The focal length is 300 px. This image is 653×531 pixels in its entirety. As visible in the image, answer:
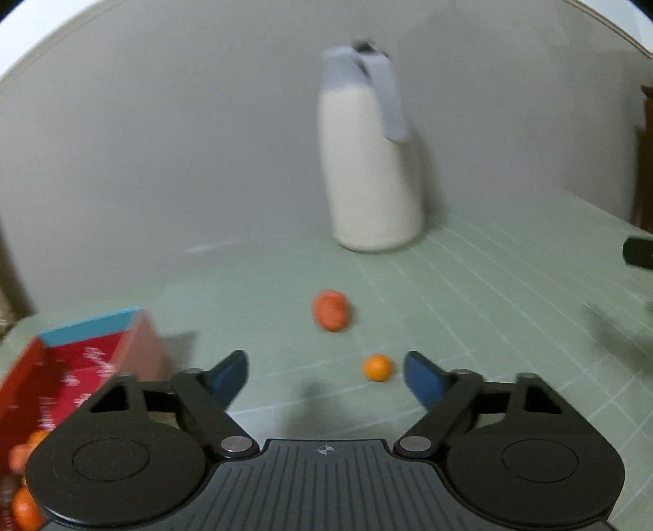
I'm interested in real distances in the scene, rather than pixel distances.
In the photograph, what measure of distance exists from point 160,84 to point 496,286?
0.54m

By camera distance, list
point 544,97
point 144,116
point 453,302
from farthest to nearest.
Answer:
point 544,97, point 144,116, point 453,302

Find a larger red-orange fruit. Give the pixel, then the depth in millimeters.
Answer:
[331, 310], 257 millimeters

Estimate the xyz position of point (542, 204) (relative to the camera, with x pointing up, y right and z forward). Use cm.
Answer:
(14.7, 40.9, 45.9)

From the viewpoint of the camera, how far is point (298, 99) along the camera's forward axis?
15.75 inches

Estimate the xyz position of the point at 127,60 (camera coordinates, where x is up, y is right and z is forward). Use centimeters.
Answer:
(36.2, -32.3, 31.7)

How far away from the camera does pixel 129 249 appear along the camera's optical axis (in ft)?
1.51

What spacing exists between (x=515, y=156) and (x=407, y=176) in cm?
32.3

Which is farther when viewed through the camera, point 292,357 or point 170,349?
point 170,349

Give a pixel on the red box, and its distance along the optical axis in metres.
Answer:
(82,358), 0.247 metres

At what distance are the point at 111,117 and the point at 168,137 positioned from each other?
4.81 inches

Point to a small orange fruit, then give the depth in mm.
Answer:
(378,368), 199 mm

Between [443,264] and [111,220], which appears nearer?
[443,264]

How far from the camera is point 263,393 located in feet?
0.70

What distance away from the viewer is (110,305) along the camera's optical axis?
39.1 cm

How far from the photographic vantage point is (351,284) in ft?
1.09

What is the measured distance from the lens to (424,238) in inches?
15.82

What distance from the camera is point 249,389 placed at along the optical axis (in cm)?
21.8

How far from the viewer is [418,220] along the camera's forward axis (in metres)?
0.39

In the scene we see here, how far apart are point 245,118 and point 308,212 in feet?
0.59
